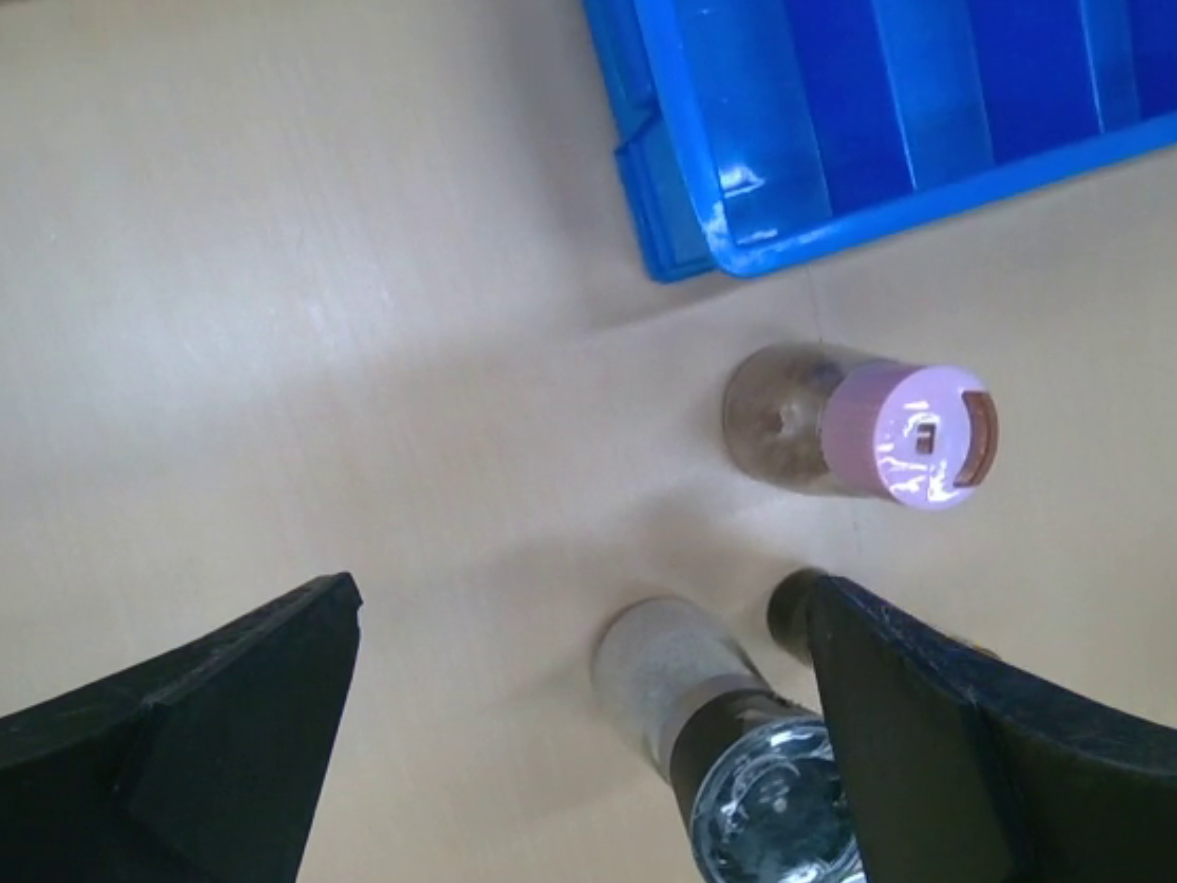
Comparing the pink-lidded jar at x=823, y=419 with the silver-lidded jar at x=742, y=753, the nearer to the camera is the silver-lidded jar.
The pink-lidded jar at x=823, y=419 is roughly 4.9cm across.
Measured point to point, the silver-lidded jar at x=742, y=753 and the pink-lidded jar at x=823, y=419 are 11.6cm apart.
